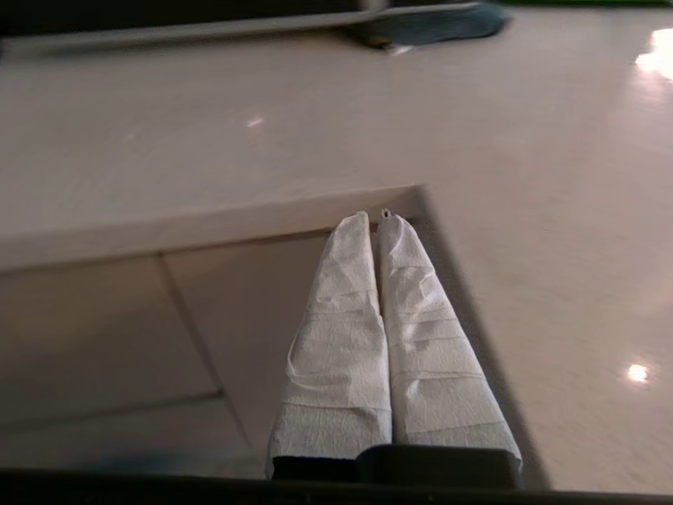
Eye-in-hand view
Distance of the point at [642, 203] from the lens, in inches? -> ~14.0 in
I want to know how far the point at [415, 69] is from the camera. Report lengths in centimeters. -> ~47.3 cm
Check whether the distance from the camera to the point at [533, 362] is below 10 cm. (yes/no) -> No
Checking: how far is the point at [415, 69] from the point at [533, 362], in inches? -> ~12.9 in
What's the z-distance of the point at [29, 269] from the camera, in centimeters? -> ~31.7 cm
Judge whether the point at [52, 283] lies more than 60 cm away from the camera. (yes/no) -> No
